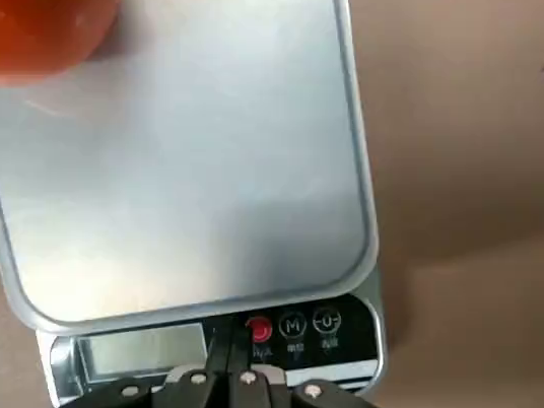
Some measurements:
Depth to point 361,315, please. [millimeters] Somewhere near 167 mm.
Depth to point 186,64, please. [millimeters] Somewhere near 142 mm.
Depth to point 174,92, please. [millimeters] Somewhere near 143 mm.
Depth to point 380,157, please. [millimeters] Somewhere near 182 mm.
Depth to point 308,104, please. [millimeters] Somewhere near 144 mm.
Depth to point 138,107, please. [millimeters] Somewhere near 143 mm.
